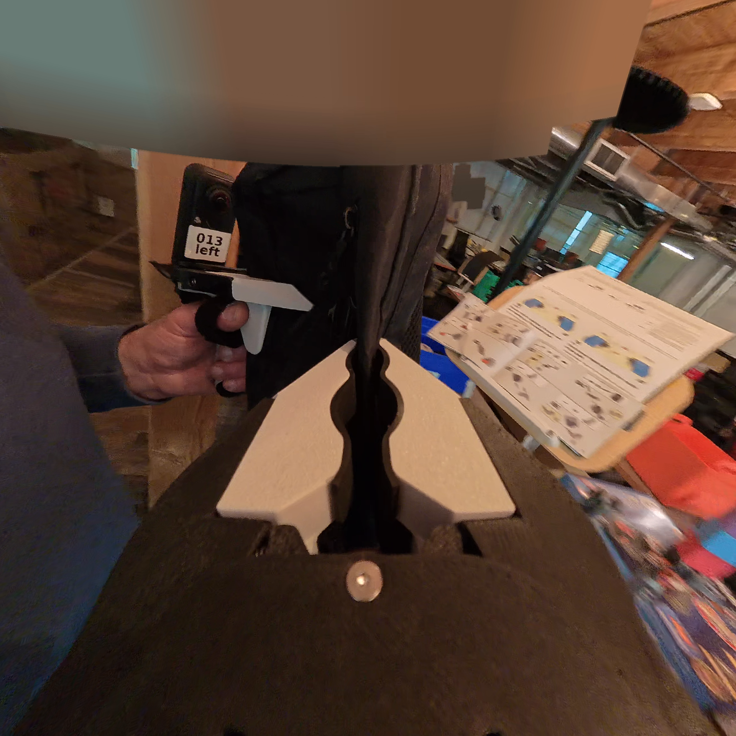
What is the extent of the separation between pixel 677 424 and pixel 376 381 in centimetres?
226.4

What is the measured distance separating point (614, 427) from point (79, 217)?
3.877m

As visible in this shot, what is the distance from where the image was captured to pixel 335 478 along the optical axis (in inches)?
2.76

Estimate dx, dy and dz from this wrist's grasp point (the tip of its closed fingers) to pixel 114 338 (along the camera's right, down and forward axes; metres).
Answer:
(-0.229, -0.012, 0.126)

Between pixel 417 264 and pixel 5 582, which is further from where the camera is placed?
pixel 5 582

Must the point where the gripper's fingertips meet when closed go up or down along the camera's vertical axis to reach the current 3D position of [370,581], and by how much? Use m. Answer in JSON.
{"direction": "down", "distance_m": 0.051}

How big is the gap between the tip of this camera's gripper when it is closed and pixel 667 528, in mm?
780

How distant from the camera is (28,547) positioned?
182mm

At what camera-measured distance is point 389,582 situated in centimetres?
5.0

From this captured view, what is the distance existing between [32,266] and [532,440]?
3269 mm

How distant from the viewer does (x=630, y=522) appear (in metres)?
0.561

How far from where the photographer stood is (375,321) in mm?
116

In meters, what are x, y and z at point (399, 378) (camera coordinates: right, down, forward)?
(0.010, 0.004, 0.103)

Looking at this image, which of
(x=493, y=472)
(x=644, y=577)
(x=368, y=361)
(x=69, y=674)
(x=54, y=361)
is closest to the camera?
(x=69, y=674)

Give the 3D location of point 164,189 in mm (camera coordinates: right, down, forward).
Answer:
(-412, -361, 625)

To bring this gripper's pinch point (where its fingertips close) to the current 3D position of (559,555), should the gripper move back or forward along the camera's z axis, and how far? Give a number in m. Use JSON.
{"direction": "back", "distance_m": 0.096}

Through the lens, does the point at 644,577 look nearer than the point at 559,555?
No

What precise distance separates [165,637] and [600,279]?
86.6 centimetres

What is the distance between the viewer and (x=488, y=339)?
59.4 centimetres

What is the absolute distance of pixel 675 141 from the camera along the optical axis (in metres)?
4.268

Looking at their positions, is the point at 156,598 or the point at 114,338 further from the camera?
the point at 114,338

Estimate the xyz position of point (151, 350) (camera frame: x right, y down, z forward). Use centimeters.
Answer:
(-18.7, -1.5, 26.6)

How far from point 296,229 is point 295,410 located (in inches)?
4.85

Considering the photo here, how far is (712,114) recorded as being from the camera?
12.841 ft

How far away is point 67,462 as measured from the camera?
214 mm

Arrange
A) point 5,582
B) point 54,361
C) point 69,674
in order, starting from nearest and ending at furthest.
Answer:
point 69,674 → point 5,582 → point 54,361
